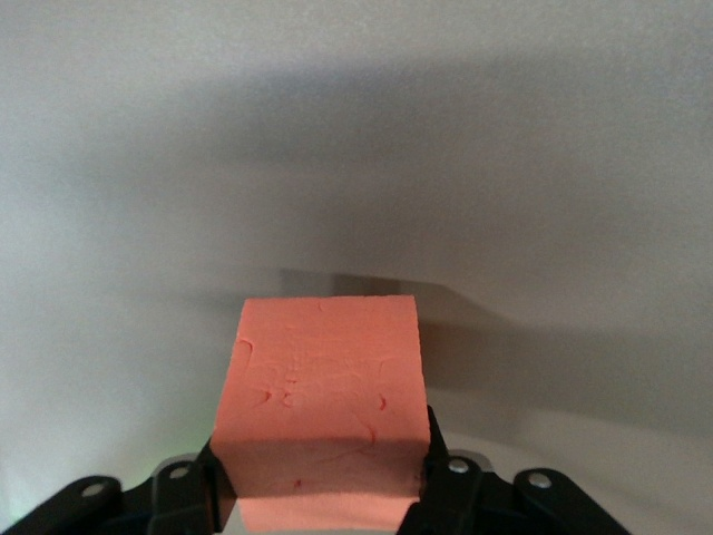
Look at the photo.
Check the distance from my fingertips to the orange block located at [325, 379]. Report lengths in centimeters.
3.1cm
